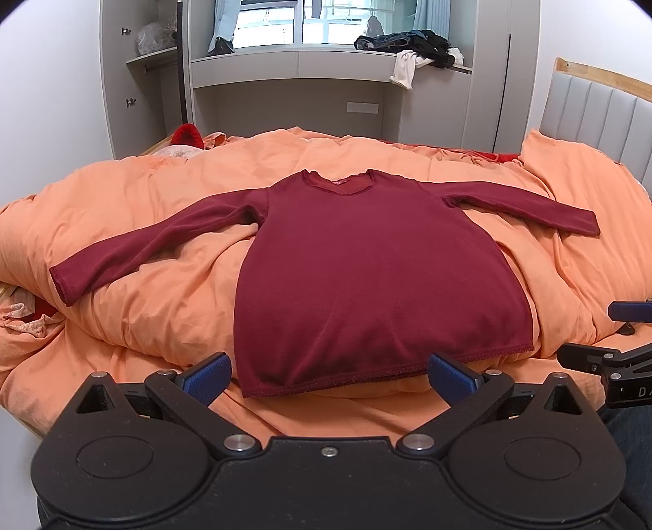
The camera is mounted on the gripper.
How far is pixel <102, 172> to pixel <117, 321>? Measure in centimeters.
approx. 53.0cm
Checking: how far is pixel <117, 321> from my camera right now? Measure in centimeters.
approx. 36.2cm
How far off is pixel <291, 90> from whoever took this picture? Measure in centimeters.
approx. 208.0cm
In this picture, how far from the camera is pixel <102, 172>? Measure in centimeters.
approx. 61.8cm
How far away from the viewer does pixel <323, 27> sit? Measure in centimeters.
approx. 224.6cm
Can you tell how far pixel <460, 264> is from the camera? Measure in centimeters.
approx. 40.3cm
